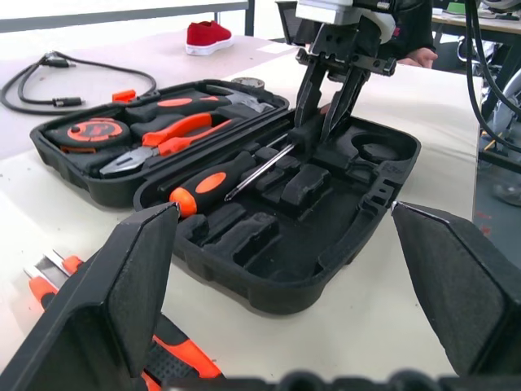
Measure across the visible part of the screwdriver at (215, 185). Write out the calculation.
Actual size ≈ 2.6 cm
Opposite edges: (205, 169), (223, 197)
Size in the image = √((223 - 205)² + (197 - 169)²) = 33 px
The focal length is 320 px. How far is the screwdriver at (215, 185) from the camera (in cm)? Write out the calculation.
Depth = focal length · actual size / size in the image = 320 · 2.6 / 33 = 25.2 cm
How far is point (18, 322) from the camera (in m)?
0.166
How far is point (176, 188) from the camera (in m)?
0.238
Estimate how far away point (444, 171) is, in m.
0.321
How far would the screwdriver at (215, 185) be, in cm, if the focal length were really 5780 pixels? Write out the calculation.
Depth = focal length · actual size / size in the image = 5780 · 2.6 / 33 = 455.4 cm
